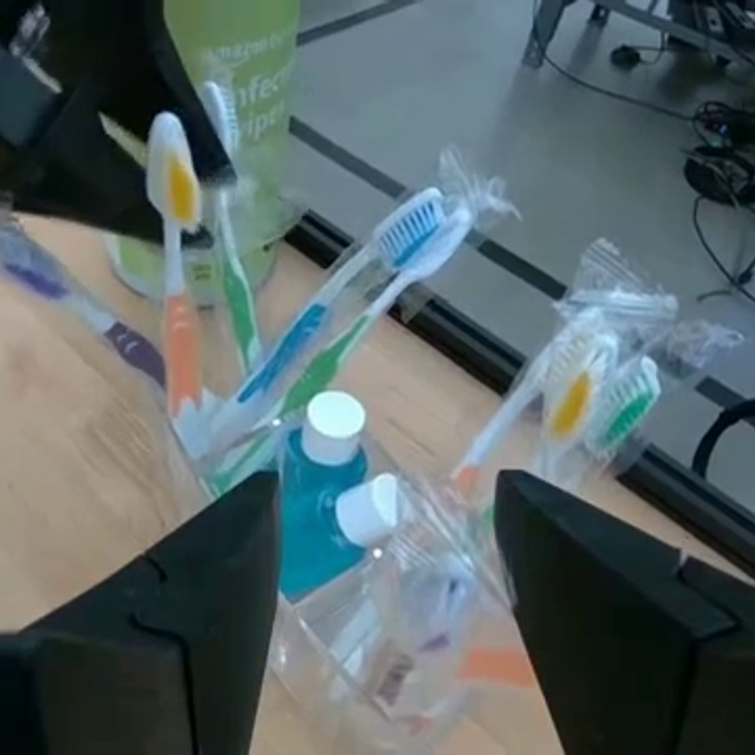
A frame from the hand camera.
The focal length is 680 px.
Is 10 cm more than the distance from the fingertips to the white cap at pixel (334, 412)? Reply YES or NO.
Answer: NO.
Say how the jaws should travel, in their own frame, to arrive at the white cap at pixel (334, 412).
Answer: 0.6 cm left; 4.7 cm down; 14.3 cm forward.
